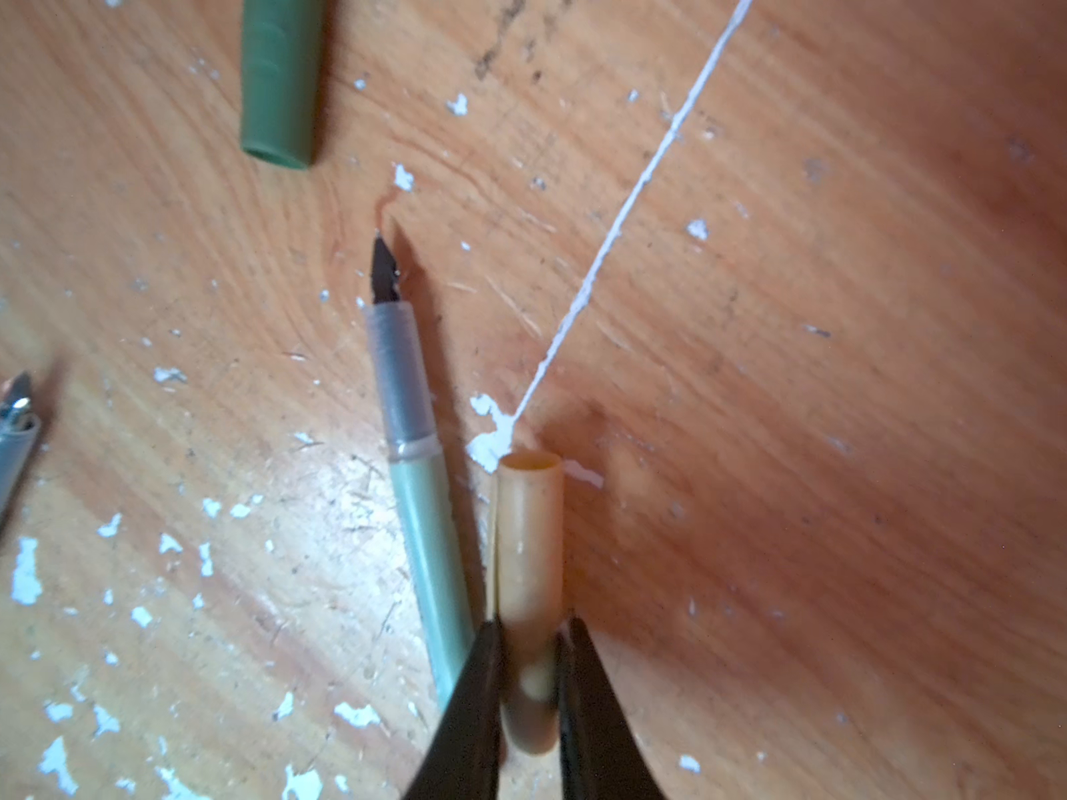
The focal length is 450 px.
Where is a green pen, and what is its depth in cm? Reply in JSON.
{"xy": [419, 473], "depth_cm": 9.3}
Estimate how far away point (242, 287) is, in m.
0.106
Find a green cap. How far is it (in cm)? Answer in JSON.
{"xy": [299, 26], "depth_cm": 8.9}
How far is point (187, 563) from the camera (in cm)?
11.8
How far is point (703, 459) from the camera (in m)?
0.095
